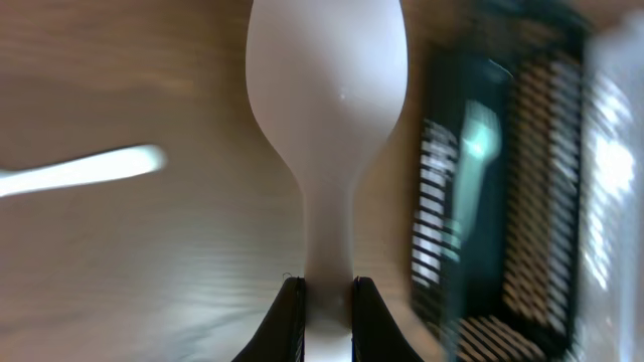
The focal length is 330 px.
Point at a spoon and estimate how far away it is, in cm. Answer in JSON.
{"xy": [126, 162], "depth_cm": 25.9}
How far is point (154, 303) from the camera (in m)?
0.266
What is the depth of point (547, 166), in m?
0.291
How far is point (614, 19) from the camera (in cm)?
39.6
